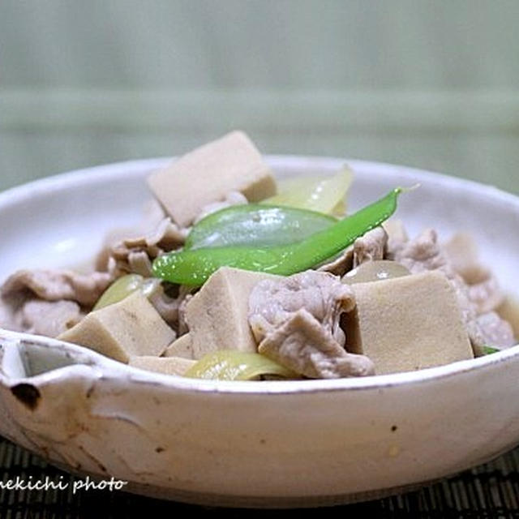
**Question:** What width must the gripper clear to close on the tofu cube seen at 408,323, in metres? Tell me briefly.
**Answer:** The tofu cube seen at 408,323 has a width of 0.03m.

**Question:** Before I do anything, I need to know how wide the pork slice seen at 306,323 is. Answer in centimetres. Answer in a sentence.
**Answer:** From the image, the width of the pork slice seen at 306,323 is estimated at 3cm.

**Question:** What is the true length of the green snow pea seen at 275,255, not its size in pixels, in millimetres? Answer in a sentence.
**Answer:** In real life, the green snow pea seen at 275,255 is about 66mm long.

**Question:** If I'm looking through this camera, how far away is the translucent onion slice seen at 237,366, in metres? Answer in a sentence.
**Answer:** From where the picture was taken, the translucent onion slice seen at 237,366 is about 0.35m away.

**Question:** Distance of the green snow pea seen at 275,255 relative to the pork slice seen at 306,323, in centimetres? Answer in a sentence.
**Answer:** The distance separating the pork slice seen at 306,323 and the green snow pea seen at 275,255 is roughly 5cm.

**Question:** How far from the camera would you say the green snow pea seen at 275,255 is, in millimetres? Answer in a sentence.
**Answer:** The green snow pea seen at 275,255 appears at a camera distance of 398mm.

